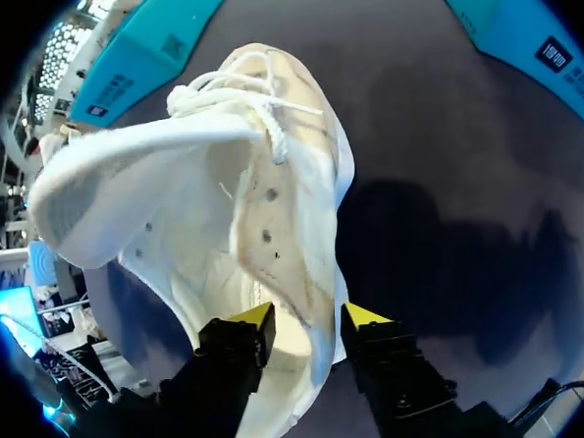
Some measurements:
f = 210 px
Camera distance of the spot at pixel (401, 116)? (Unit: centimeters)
13.9
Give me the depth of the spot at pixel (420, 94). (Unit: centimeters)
13.2
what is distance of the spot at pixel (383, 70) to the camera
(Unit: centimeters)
14.2
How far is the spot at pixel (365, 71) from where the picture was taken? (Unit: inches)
5.8
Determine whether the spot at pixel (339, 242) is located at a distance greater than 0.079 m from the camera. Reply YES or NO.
YES
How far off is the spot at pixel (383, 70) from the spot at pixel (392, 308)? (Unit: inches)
8.4
